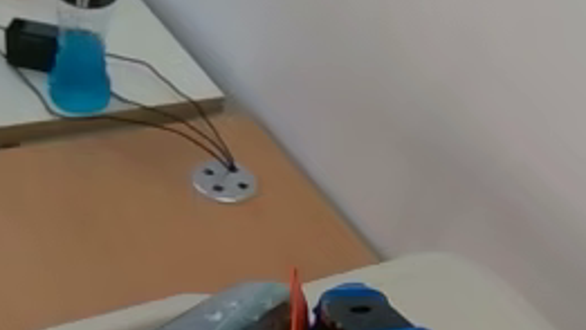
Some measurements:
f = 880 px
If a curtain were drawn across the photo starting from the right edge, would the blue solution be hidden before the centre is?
No.
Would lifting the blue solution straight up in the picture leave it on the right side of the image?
No.
